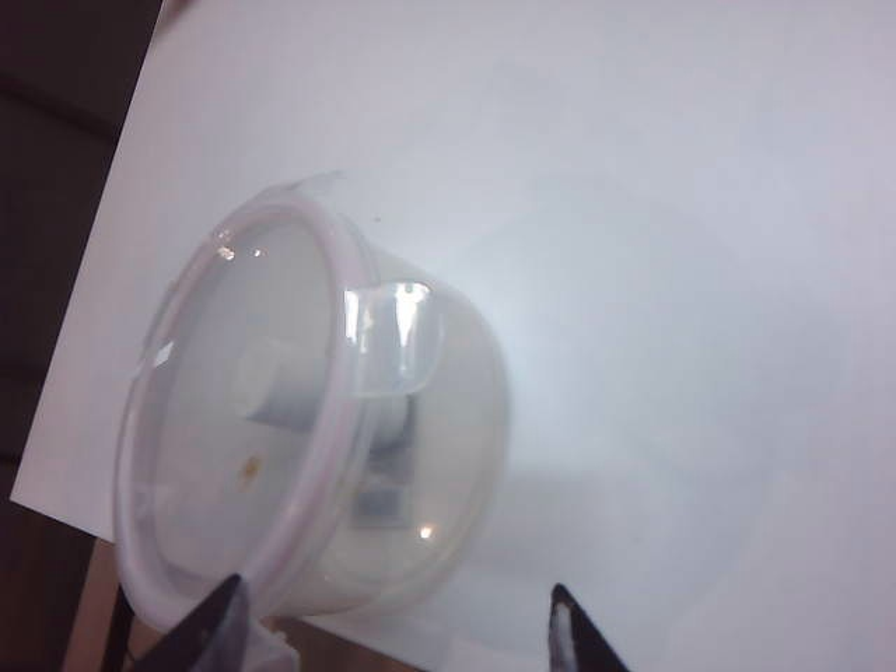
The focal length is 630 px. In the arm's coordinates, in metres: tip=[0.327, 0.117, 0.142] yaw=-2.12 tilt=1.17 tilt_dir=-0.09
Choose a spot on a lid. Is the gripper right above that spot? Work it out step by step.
Lid: at (277, 336)
Where the gripper would land: (736, 605)
Error right in the picture ≈ -0.130 m
Error up in the picture ≈ 0.092 m
Picture right, in the arm's axes = (cos(yaw), sin(yaw)) = (cos(-2.12), sin(-2.12)) = (-0.522, -0.853)
Picture up, in the arm's axes = (-sin(yaw), cos(yaw)) = (0.853, -0.522)
Move = error right × picture right + error up × picture up = -0.130 × (-0.522, -0.853) + 0.092 × (0.853, -0.522) = (0.146, 0.063) m
Goal = tip + move = (0.327, 0.117) + (0.146, 0.063) = (0.473, 0.180) m
Length of the move = √(0.146² + 0.063²) = 0.159 m
Lined up (within 0.02 m)? 0.159 ≥ 0.02, so no
